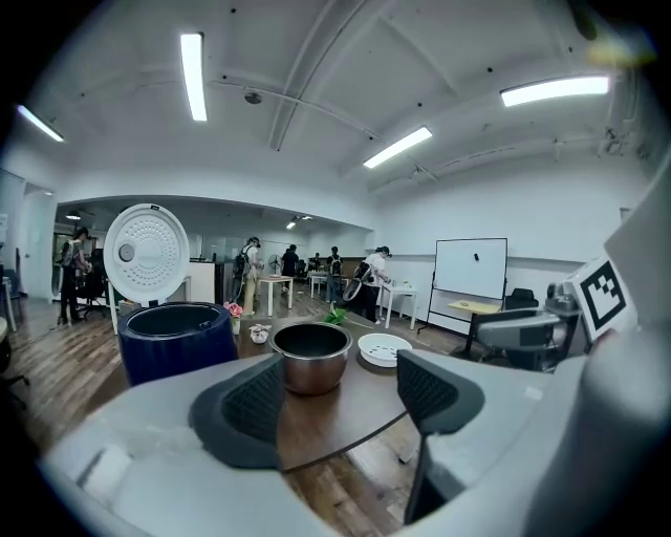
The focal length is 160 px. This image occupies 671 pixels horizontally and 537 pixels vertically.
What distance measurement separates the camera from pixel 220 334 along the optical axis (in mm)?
269

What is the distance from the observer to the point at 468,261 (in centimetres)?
210.2

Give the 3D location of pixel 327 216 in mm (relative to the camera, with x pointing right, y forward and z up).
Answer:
(-293, 3267, 1228)

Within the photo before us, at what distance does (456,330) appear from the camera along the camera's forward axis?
92.08 inches

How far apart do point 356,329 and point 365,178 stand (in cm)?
372.9

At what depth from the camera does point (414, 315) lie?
8.965 ft

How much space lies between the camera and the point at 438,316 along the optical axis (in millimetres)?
2634

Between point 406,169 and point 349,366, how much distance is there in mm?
3607

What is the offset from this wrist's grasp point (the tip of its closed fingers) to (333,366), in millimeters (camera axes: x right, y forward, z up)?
(-25, 229, -164)

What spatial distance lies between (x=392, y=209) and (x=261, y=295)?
422.5 centimetres

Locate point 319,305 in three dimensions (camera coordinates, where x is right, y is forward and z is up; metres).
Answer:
(-0.560, 3.943, -0.816)

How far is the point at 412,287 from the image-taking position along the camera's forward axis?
2923 millimetres

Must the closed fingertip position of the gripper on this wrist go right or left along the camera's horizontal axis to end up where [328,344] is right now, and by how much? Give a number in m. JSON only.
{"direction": "left", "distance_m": 0.050}

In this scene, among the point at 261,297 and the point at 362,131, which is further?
the point at 261,297

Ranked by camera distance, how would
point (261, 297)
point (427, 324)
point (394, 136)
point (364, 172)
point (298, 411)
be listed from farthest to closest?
1. point (261, 297)
2. point (364, 172)
3. point (427, 324)
4. point (394, 136)
5. point (298, 411)

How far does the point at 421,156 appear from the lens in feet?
7.394

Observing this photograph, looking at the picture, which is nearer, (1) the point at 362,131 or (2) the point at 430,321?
(1) the point at 362,131

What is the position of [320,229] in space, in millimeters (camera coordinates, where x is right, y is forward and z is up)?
(-750, 5491, 1594)

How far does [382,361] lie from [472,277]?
245.5cm

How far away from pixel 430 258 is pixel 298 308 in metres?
2.996

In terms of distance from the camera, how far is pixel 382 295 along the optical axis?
344.9 cm

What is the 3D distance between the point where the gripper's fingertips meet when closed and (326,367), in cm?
27.2

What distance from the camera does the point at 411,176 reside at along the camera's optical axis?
256.6cm

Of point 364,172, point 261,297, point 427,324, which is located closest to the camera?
point 427,324

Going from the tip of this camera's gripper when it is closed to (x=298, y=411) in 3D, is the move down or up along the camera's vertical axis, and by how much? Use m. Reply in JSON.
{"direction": "down", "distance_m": 0.270}

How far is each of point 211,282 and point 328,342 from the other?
2.786 meters

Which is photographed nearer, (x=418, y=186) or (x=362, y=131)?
(x=362, y=131)
